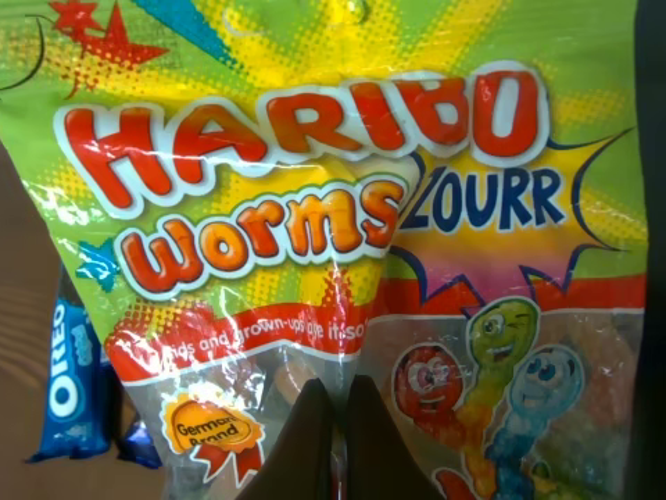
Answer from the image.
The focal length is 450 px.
Prompt: How far from the camera would you say the point at (140, 452) is? (in cm) Round it. Format: JSON
Response: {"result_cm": 30}

Prompt: Depth to the point at (7, 345), please. (in cm) Round it. Format: JSON
Response: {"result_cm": 43}

Prompt: What's the distance between the point at (383, 446) and the point at (140, 452)? (in cm) Round it. Format: JSON
Response: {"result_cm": 29}

Prompt: When you look at this photo, can you tell me which of the two, the point at (36, 295) or the point at (29, 445), is positioned farther away from the camera that took it? Format: JSON
Response: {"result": "point at (36, 295)"}

Prompt: I'd like the distance from the camera to the point at (383, 446). (in cm) Round it. Format: JSON
Response: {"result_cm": 7}

Prompt: In terms of distance from the camera, by what margin does the point at (106, 378) exceed the point at (315, 422)? (in cm) Round it. Format: JSON
Response: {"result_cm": 27}

